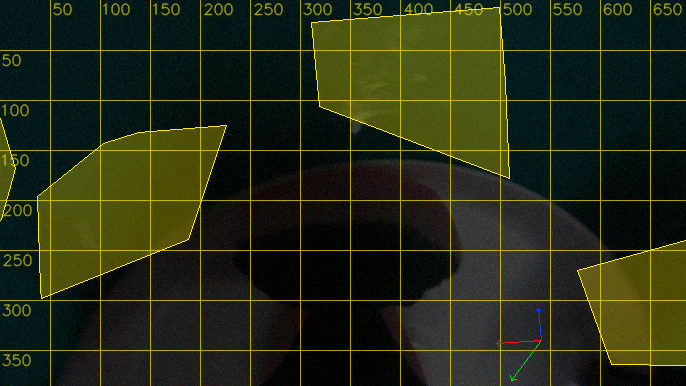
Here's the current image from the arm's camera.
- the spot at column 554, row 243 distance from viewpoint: 121 millimetres
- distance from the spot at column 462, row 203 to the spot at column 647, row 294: 87 millimetres
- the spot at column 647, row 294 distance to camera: 132 millimetres
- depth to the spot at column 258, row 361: 123 millimetres
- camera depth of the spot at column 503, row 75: 112 millimetres
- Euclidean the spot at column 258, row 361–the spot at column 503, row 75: 128 millimetres
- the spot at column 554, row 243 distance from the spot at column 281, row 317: 98 millimetres
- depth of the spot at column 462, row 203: 114 millimetres
